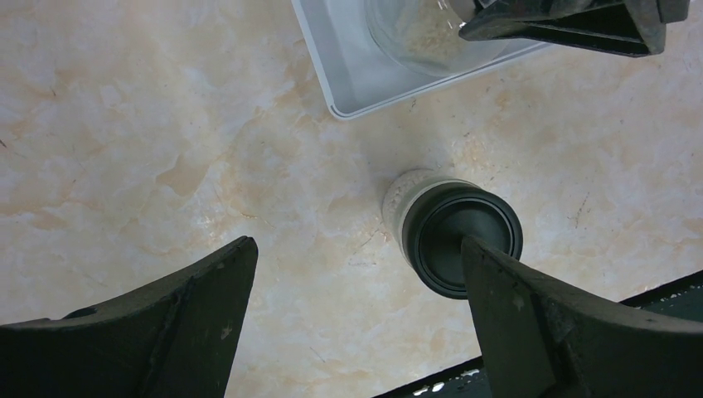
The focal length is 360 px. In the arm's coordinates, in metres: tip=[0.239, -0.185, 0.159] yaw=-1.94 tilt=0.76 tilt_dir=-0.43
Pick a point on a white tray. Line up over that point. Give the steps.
White tray: pixel (365, 82)
Going straight down, the gripper lands at: (346, 202)
Offset right in the picture ~ 0.014 m
Offset up in the picture ~ 0.094 m
Picture right, in the arm's axes = (cos(yaw), sin(yaw)) = (cos(-1.94), sin(-1.94)) = (-0.361, -0.933)
Picture up, in the arm's axes = (-sin(yaw), cos(yaw)) = (0.933, -0.361)
Move = offset right * picture right + offset up * picture up = 0.014 * (-0.361, -0.933) + 0.094 * (0.933, -0.361) = (0.083, -0.047) m
New position = tip + move = (0.239, -0.185) + (0.083, -0.047) = (0.322, -0.232) m
Distance to move = sqrt(0.083**2 + (-0.047)**2) = 0.095 m
Already lined up (within 0.02 m)? 0.095 >= 0.02, so no
